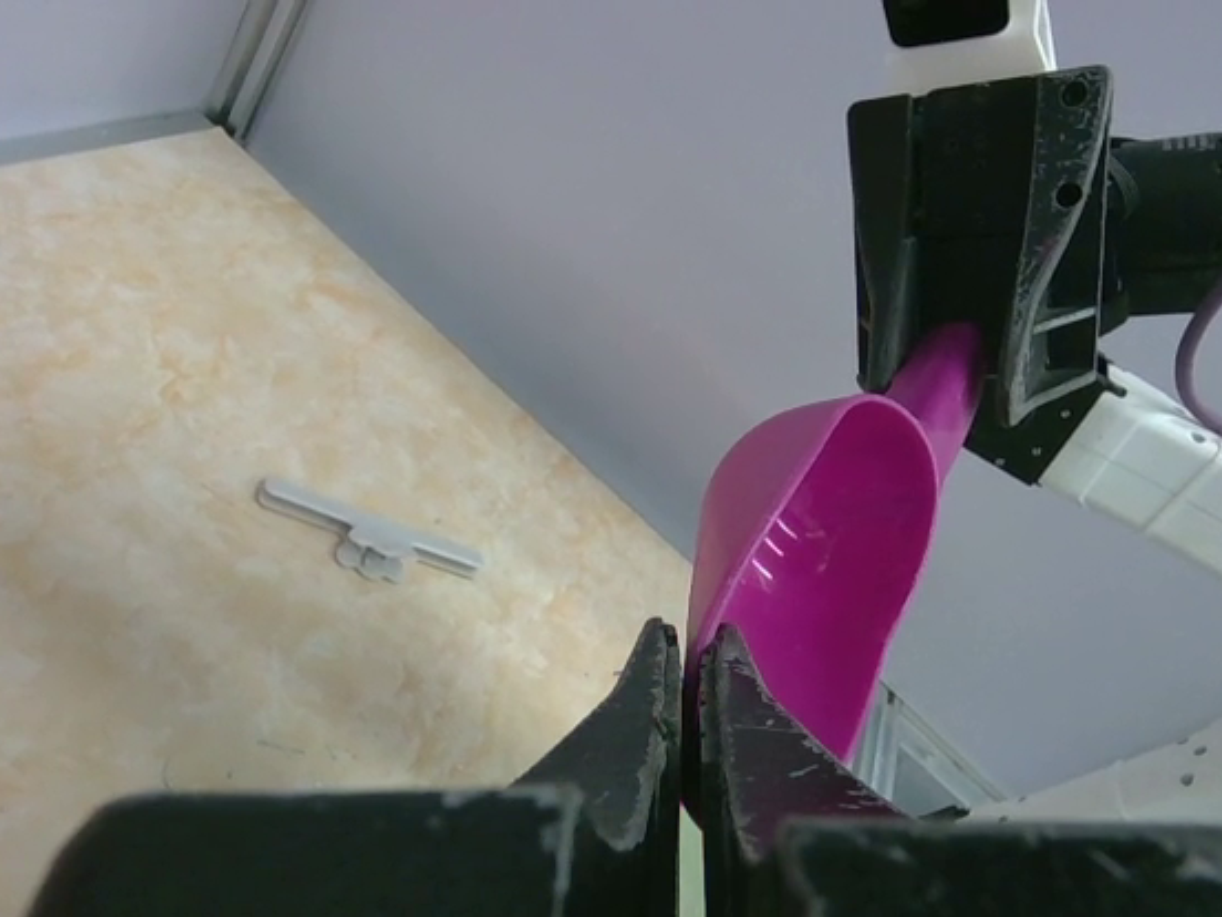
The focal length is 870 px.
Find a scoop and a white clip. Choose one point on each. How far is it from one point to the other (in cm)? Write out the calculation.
Scoop: pixel (824, 499), depth ~ 20.8 cm
White clip: pixel (377, 543), depth ~ 55.1 cm
Difference across the image ~ 23.3 cm
Depth difference = 55.1 - 20.8 = 34.3 cm
Straight-line distance = sqrt(difference across the image**2 + depth difference**2) = sqrt(23.3**2 + 34.3**2) = 41.5 cm
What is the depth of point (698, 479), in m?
0.81
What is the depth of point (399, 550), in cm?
55.9
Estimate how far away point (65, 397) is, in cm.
47.9
